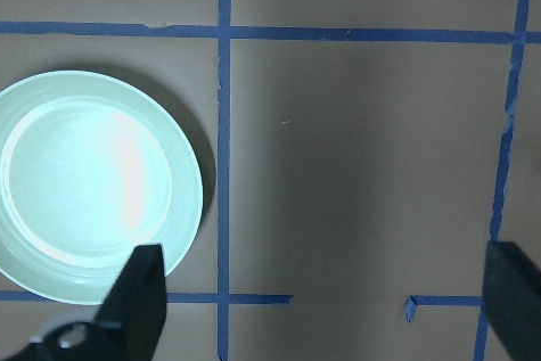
Q: The plate at (79, 171) moves left: farther from gripper?
[A] No [B] Yes
A: [B] Yes
Q: Would the fingertips undershoot the plate at (79, 171) if the gripper advanced 450 mm?
[A] Yes [B] No
A: [B] No
